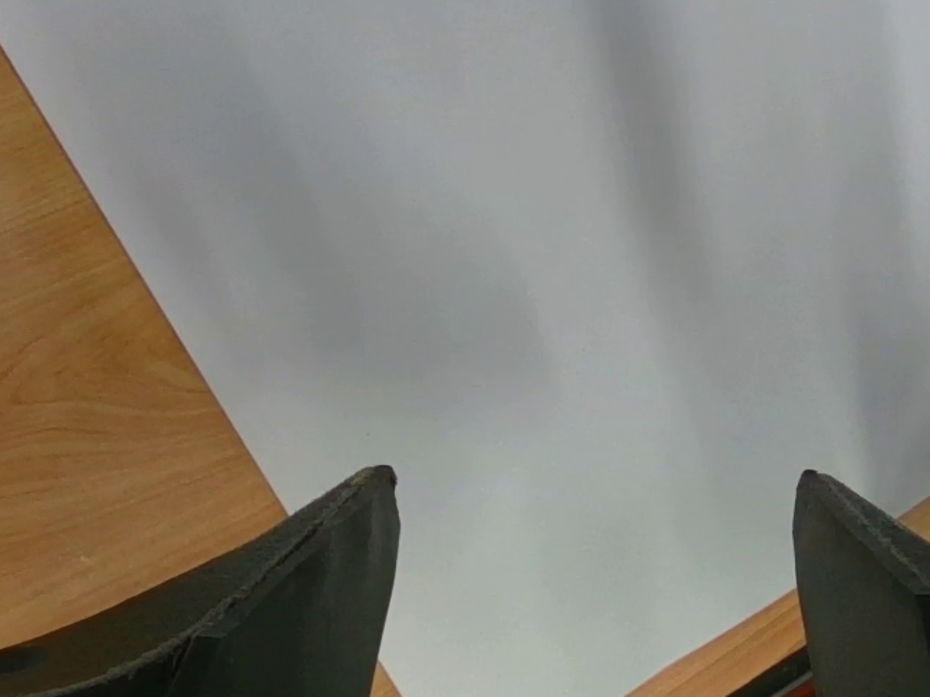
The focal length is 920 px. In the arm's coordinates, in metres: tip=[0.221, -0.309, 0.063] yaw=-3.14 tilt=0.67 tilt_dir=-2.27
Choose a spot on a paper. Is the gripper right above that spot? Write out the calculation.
Paper: pixel (651, 186)
Going straight down, the gripper lands at: (479, 384)
Error right in the image: about 0.039 m
Error up in the image: about 0.040 m
Image right, in the arm's axes = (cos(yaw), sin(yaw)) = (cos(-3.14), sin(-3.14)) = (-1.000, -0.002)
Image up, in the arm's axes = (-sin(yaw), cos(yaw)) = (0.002, -1.000)
Move = error right * image right + error up * image up = 0.039 * (-1.000, -0.002) + 0.040 * (0.002, -1.000) = (-0.039, -0.040) m
Target = tip + move = (0.221, -0.309) + (-0.039, -0.040) = (0.182, -0.349) m
Length of the move = sqrt((-0.039)^2 + (-0.040)^2) = 0.056 m
Lined up (within 0.02 m)? 0.056 >= 0.02, so no
